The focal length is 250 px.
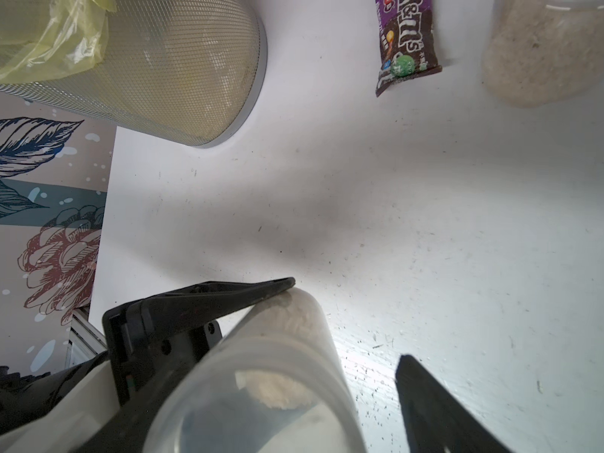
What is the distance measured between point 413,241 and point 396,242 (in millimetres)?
15

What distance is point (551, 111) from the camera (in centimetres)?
20.8

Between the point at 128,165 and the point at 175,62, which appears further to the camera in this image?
the point at 128,165

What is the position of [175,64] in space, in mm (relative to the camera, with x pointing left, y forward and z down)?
(132, 256, -156)

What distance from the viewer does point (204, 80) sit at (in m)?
0.291

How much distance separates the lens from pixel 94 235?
1.977 ft

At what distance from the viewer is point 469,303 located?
0.228m

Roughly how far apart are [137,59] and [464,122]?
304 mm

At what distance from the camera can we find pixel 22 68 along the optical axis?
0.590 feet

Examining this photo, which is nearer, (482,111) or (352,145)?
(482,111)

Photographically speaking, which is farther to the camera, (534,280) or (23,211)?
(23,211)

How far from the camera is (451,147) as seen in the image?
9.43 inches

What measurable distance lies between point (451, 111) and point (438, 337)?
0.640ft

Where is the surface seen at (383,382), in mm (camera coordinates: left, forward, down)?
(-81, 259, 145)

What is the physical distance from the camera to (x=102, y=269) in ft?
1.774

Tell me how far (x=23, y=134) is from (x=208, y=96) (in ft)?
1.502

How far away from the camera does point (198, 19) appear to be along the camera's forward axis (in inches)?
10.02

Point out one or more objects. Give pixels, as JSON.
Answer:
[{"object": "jar", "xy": [278, 376]}, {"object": "mesh bin", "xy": [167, 77]}]
